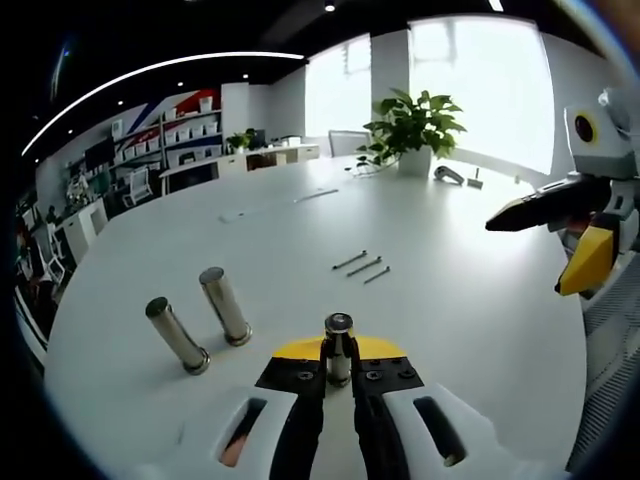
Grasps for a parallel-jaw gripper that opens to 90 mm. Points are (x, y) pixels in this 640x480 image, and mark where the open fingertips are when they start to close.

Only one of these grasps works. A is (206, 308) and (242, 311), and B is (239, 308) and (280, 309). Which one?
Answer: A

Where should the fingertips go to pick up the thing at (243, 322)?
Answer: [[200, 316], [248, 295]]

